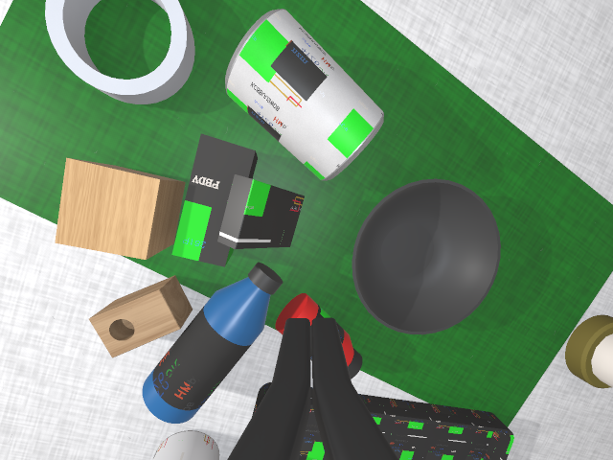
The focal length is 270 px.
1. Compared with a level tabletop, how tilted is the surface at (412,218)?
5°
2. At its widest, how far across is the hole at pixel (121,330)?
19 mm
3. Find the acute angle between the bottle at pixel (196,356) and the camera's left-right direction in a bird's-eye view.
51°
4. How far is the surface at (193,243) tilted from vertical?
90°
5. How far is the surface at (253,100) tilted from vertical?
33°
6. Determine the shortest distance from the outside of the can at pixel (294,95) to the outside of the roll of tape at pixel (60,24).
42 mm
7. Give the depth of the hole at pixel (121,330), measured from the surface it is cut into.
20 mm
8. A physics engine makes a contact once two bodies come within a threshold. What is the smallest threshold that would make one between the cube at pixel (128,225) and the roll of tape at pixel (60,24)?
55 mm
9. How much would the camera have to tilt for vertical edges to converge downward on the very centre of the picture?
12°
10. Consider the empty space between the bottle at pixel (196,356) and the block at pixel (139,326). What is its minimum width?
4 mm
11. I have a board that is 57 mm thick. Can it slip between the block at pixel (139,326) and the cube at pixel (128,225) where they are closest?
no
